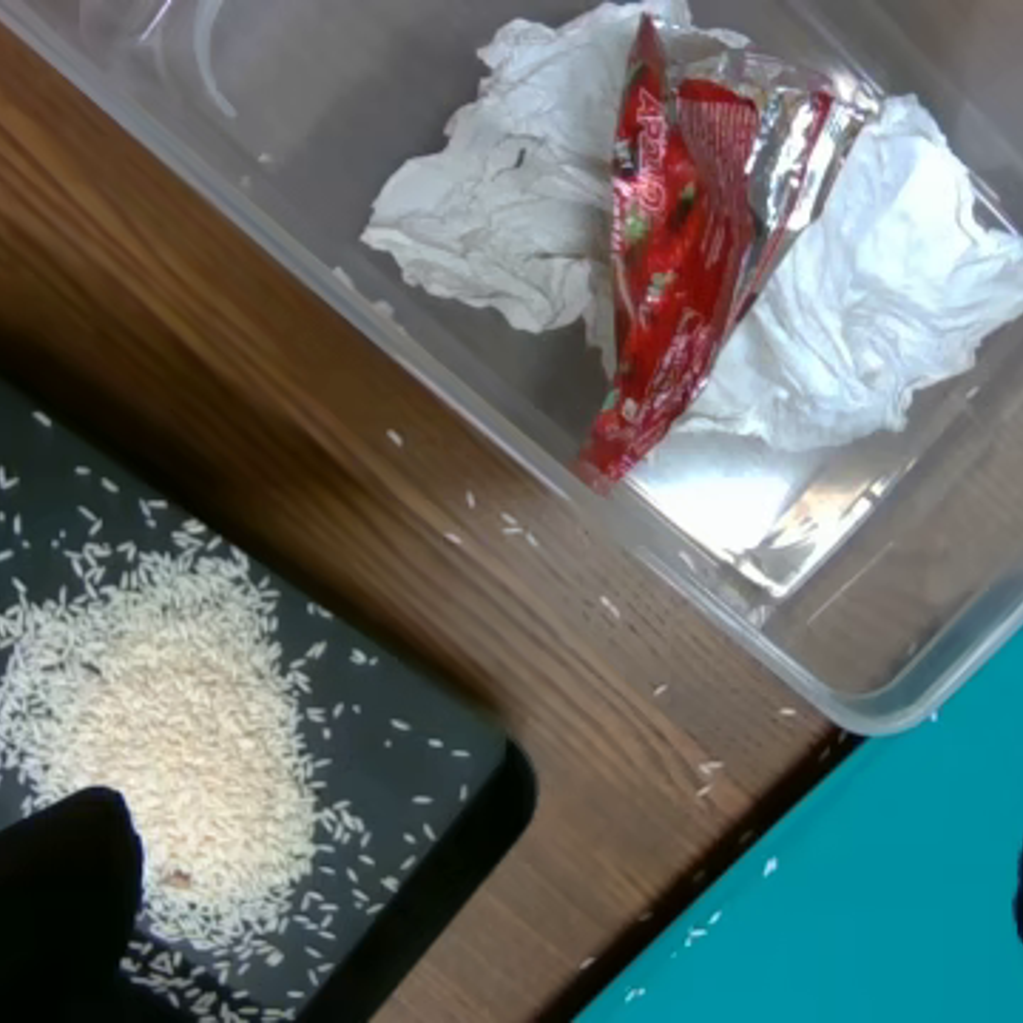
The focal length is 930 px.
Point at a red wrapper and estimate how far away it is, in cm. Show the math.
Location: (740, 126)
Edges: (599, 484), (758, 59)
Apparent size = √((758 - 599)² + (484 - 59)²) = 454 px
Actual size ≈ 12.7 cm
Depth = focal length × actual size / apparent size = 930 × 12.7 / 454 = 26.0 cm
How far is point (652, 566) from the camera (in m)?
0.337
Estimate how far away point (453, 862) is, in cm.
34.9
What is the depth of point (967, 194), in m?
0.312
